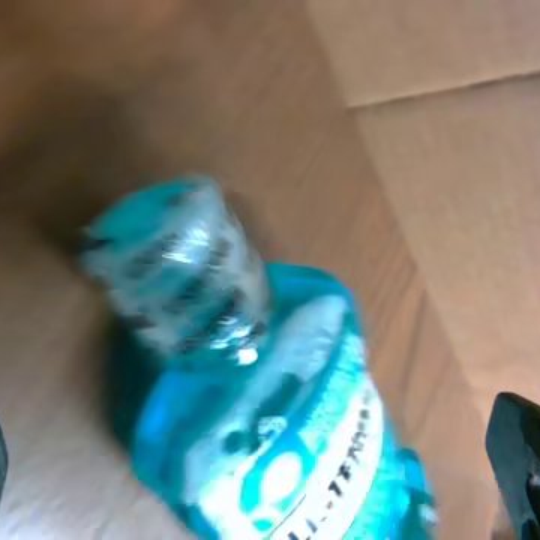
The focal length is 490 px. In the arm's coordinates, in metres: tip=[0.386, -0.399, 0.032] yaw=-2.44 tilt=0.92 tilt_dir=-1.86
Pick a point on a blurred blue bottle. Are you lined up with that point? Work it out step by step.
Blurred blue bottle: pixel (249, 405)
Going straight down, the gripper lands at: (196, 436)
Error right in the image ≈ 0.009 m
Error up in the image ≈ 0.006 m
Image right, in the arm's axes = (cos(yaw), sin(yaw)) = (cos(-2.44), sin(-2.44)) = (-0.764, -0.645)
Image up, in the arm's axes = (-sin(yaw), cos(yaw)) = (0.645, -0.764)
Move = error right × image right + error up × image up = 0.009 × (-0.764, -0.645) + 0.006 × (0.645, -0.764) = (-0.003, -0.010) m
Target = tip + move = (0.386, -0.399) + (-0.003, -0.010) = (0.383, -0.409) m
Distance to move = √((-0.003)² + (-0.010)²) = 0.010 m
Lined up (within 0.02 m)? 0.010 < 0.02, so yes
